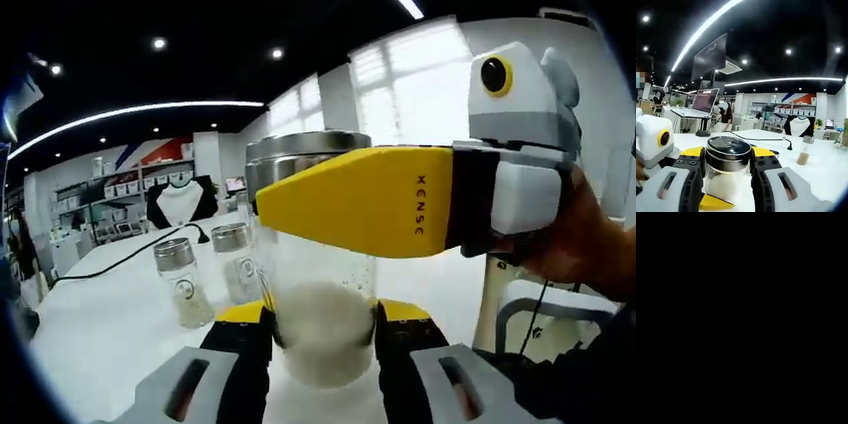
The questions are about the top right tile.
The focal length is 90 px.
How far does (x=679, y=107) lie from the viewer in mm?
2542

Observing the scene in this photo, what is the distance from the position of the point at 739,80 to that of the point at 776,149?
4.685 meters

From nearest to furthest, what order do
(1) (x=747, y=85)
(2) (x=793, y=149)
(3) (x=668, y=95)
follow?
1. (2) (x=793, y=149)
2. (3) (x=668, y=95)
3. (1) (x=747, y=85)

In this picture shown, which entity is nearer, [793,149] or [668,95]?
[793,149]

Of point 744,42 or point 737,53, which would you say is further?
point 737,53

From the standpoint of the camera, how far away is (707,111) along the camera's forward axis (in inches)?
28.48

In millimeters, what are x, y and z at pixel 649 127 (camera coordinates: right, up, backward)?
(-104, -25, -64)

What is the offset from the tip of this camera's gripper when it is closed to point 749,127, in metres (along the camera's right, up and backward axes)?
(0.304, -0.774, -3.448)

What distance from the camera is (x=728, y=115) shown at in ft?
7.784

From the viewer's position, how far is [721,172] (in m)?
0.077

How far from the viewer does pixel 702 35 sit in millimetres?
1856

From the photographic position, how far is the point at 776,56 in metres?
2.584

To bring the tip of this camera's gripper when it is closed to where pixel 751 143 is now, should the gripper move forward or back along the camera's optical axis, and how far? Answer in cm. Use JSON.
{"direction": "forward", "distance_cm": 44.1}

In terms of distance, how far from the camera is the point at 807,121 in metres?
0.990

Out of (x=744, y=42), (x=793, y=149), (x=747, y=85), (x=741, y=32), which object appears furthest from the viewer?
(x=747, y=85)

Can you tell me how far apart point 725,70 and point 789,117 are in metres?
3.057

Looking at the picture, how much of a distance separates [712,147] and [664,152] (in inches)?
3.37

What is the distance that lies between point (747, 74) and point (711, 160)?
14.255ft

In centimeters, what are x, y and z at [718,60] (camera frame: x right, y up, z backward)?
(-17.9, 35.8, -65.5)

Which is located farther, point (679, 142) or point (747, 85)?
point (747, 85)

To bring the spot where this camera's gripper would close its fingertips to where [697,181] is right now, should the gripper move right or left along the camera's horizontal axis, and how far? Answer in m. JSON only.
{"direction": "left", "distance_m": 0.021}

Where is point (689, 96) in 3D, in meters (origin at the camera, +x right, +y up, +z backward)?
(-3.175, 0.561, -4.999)

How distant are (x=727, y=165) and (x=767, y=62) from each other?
3.525 meters

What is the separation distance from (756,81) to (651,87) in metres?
6.644

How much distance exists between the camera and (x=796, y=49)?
2020 mm

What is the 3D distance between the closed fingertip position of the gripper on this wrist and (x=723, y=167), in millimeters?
52

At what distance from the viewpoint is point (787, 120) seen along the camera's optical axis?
1237mm
